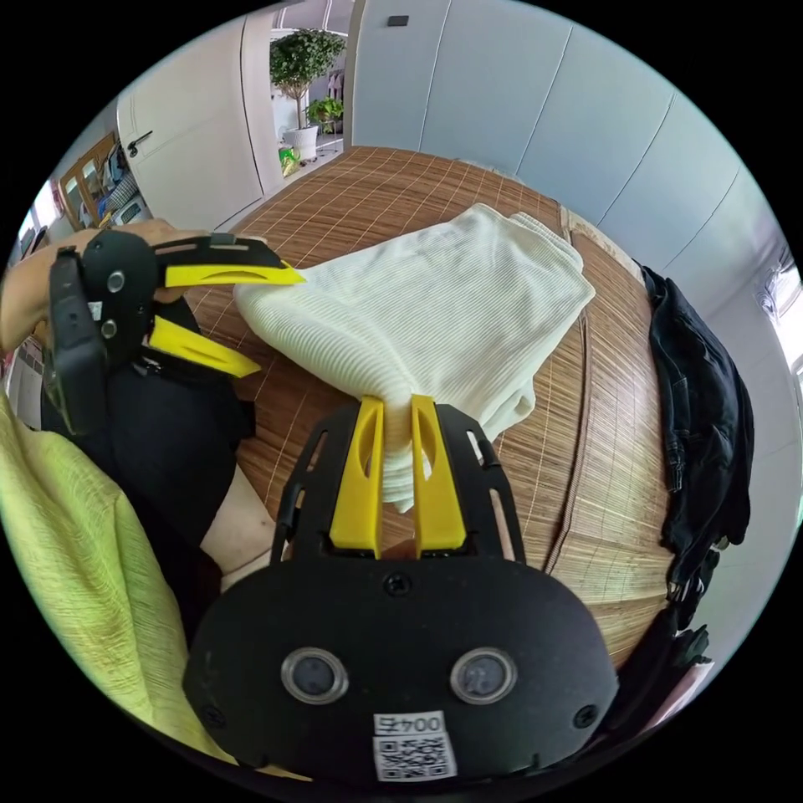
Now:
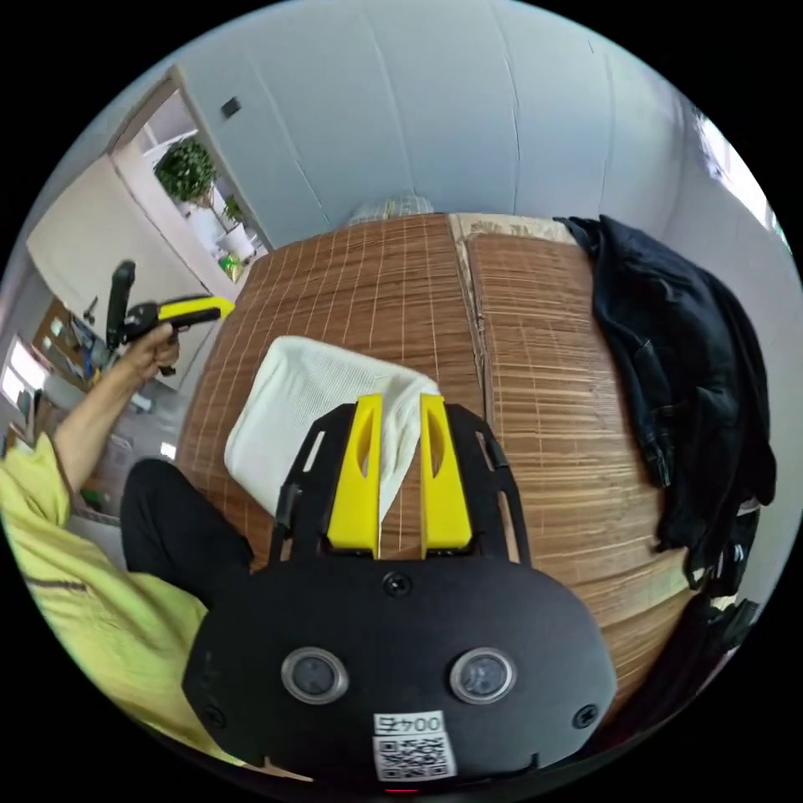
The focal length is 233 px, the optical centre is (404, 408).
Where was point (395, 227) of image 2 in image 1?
[513, 186]
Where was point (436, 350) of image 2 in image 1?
hidden
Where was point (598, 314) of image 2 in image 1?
[653, 340]
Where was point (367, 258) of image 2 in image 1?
[482, 194]
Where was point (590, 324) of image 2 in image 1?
[645, 343]
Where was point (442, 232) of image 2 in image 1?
[552, 213]
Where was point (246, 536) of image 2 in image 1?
[255, 396]
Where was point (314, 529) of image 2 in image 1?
on the gripper
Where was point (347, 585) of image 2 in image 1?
on the gripper
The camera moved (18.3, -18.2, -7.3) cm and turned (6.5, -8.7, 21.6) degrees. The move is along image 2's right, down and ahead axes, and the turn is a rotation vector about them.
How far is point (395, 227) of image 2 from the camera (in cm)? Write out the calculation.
Same point in image 1: (513, 186)
Lens distortion: too large to triangulate
Estimated depth ≈ 64.6 cm
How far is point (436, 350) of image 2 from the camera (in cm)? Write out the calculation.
Same point in image 1: hidden, so can't triangulate
Estimated depth ≈ 45.0 cm
